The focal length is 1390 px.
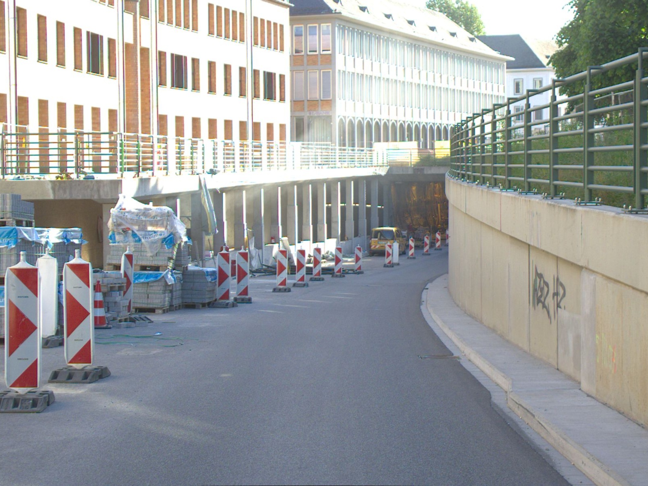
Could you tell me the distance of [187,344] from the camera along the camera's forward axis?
19.1 meters

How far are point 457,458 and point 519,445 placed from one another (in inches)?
33.6

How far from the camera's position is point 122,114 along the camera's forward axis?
75.1 metres

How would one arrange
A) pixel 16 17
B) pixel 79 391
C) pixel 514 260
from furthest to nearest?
pixel 16 17 > pixel 514 260 > pixel 79 391

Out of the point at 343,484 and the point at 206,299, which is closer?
the point at 343,484

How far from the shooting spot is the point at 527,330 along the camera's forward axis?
1703 cm

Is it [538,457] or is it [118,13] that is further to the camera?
[118,13]

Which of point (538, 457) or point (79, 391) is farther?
point (79, 391)

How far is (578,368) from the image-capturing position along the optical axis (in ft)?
42.6

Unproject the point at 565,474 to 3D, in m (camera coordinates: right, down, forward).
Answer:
(1.51, 1.43, 8.67)

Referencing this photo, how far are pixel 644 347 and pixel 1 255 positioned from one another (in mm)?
10986

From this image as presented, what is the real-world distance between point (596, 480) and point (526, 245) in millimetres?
8892

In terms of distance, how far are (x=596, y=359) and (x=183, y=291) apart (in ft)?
55.5

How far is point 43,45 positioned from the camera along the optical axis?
2377 inches

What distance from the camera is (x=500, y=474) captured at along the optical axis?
8.67 metres

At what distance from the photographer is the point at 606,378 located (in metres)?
11.1

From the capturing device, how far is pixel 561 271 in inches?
551

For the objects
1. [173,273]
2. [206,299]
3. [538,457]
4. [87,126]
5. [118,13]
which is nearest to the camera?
[538,457]

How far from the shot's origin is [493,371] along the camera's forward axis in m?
15.1

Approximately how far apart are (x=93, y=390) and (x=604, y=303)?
16.9 feet

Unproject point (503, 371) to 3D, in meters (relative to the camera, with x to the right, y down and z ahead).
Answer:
(1.82, 1.30, 14.15)

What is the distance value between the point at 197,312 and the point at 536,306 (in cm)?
1206

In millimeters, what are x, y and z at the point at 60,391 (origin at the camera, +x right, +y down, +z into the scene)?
(-2485, 1395, 13042)
